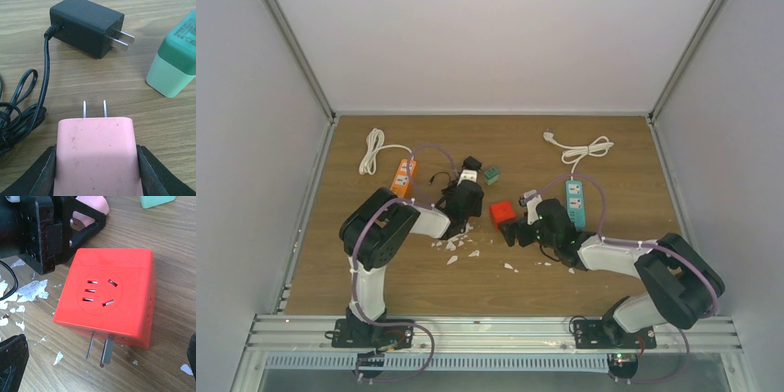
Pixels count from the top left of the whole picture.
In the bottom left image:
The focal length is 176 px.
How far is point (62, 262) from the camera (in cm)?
17.1
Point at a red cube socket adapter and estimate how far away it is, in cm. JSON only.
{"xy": [109, 295], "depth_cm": 10.9}
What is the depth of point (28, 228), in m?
0.142
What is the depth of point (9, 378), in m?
0.082
